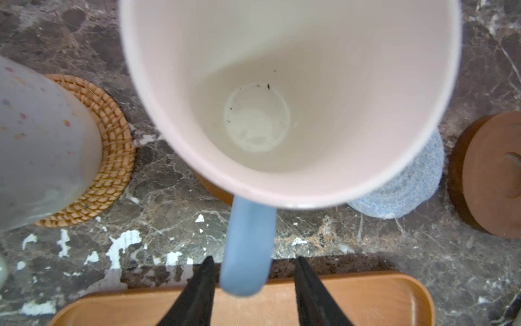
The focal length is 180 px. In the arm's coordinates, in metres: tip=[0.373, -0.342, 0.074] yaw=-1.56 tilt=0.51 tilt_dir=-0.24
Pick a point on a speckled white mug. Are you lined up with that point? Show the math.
Speckled white mug: pixel (42, 141)
Where the gripper would land: (245, 228)
Offset right in the image ≈ -0.101 m
Offset up in the image ≈ 0.061 m
Image right, in the arm's axes = (cos(yaw), sin(yaw)) = (cos(-1.56), sin(-1.56)) = (0.011, -1.000)
Image up, in the arm's axes = (-sin(yaw), cos(yaw)) = (1.000, 0.011)
Move = offset right * image right + offset up * image up = -0.101 * (0.011, -1.000) + 0.061 * (1.000, 0.011) = (0.060, 0.102) m
Goal = tip + move = (0.373, -0.342) + (0.060, 0.102) = (0.433, -0.240) m
Distance to move = sqrt(0.060^2 + 0.102^2) = 0.118 m
Lined up (within 0.02 m)? 0.118 >= 0.02, so no
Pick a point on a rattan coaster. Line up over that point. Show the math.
Rattan coaster: pixel (113, 146)
Where the gripper would land: (245, 228)
Offset right in the image ≈ -0.099 m
Offset up in the image ≈ 0.063 m
Image right, in the arm's axes = (cos(yaw), sin(yaw)) = (cos(-1.56), sin(-1.56)) = (0.011, -1.000)
Image up, in the arm's axes = (-sin(yaw), cos(yaw)) = (1.000, 0.011)
Move = offset right * image right + offset up * image up = -0.099 * (0.011, -1.000) + 0.063 * (1.000, 0.011) = (0.062, 0.100) m
Goal = tip + move = (0.373, -0.342) + (0.062, 0.100) = (0.435, -0.242) m
Distance to move = sqrt(0.062^2 + 0.100^2) = 0.118 m
Lined up before moving (within 0.02 m)? 0.118 >= 0.02, so no
